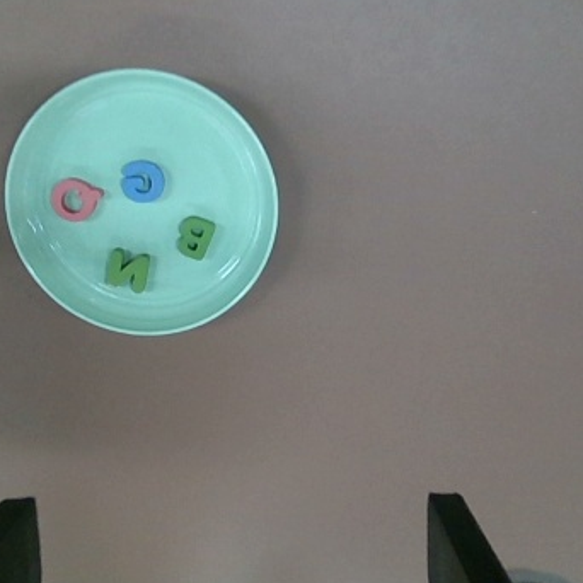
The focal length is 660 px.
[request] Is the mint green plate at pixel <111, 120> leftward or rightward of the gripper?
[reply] Left
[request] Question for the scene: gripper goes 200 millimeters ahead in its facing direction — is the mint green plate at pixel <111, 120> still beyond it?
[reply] Yes
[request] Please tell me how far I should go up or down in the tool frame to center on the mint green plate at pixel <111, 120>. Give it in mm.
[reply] Up 129 millimeters
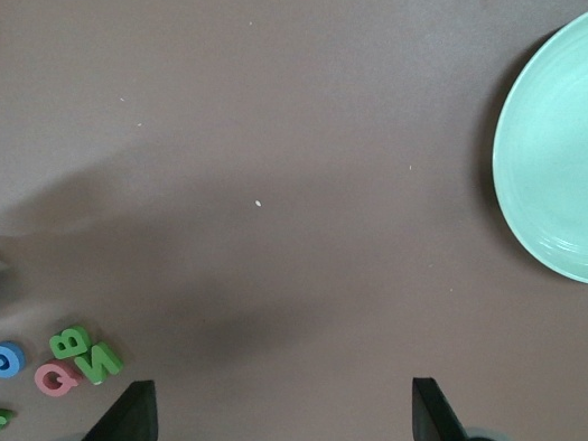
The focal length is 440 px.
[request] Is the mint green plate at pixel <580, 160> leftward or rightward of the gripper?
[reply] Right
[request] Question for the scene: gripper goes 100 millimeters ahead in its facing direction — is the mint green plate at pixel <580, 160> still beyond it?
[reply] Yes
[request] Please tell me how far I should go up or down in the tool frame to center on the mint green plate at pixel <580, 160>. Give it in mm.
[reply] Up 92 millimeters
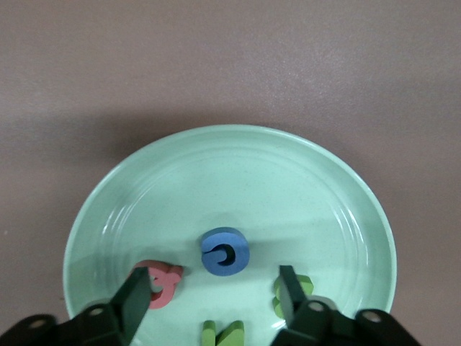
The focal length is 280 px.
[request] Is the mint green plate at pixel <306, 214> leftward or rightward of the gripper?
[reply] Right
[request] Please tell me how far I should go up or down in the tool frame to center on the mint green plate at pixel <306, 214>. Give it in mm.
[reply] Up 32 millimeters
